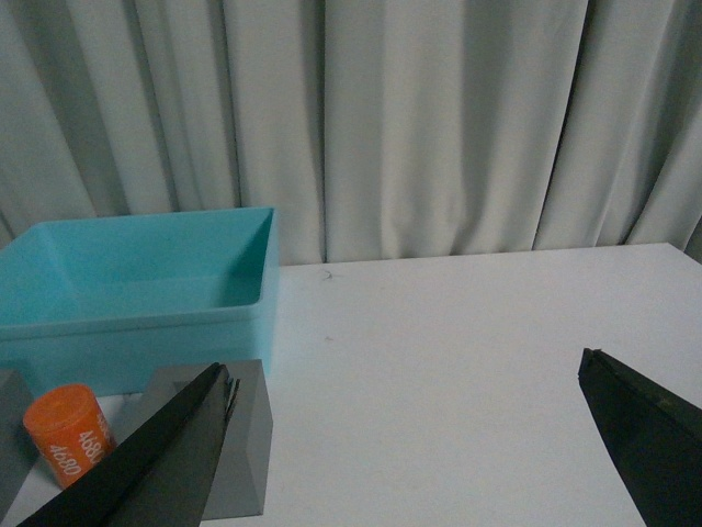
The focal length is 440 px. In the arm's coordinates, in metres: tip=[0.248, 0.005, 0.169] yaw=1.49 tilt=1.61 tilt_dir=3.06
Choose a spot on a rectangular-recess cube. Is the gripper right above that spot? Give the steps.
Rectangular-recess cube: pixel (247, 450)
Going straight down, the gripper lands: below the picture
Offset right in the picture ≈ -0.085 m
Offset up in the picture ≈ 0.128 m
Picture right, in the arm's axes = (cos(yaw), sin(yaw)) = (cos(1.49), sin(1.49)) = (0.081, 0.997)
Picture up, in the arm's axes = (-sin(yaw), cos(yaw)) = (-0.997, 0.081)
Move = offset right * picture right + offset up * picture up = -0.085 * (0.081, 0.997) + 0.128 * (-0.997, 0.081) = (-0.135, -0.074) m
New position = tip + move = (0.248, 0.005) + (-0.135, -0.074) = (0.113, -0.069) m
Length of the move = sqrt((-0.135)^2 + (-0.074)^2) = 0.154 m
Lined up (within 0.02 m)? 0.154 >= 0.02, so no
